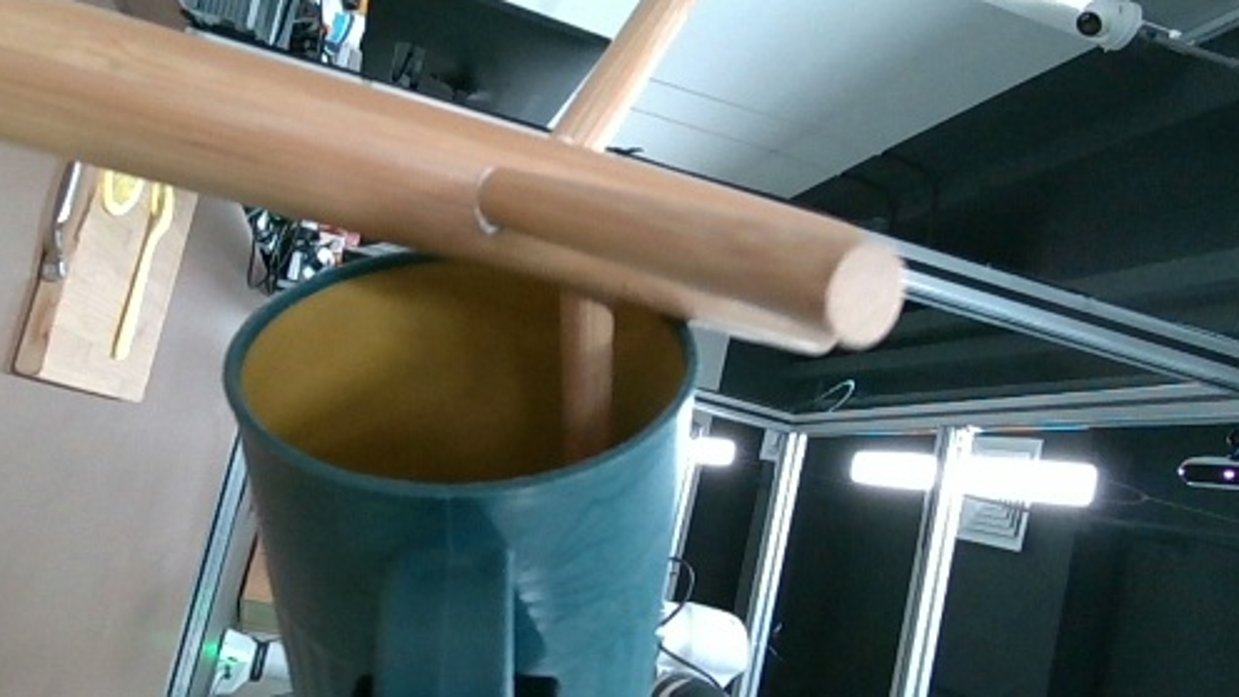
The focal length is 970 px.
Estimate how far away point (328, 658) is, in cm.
15.2
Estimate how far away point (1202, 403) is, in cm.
111.4
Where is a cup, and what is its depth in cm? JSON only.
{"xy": [445, 563], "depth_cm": 12.8}
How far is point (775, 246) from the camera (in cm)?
14.0
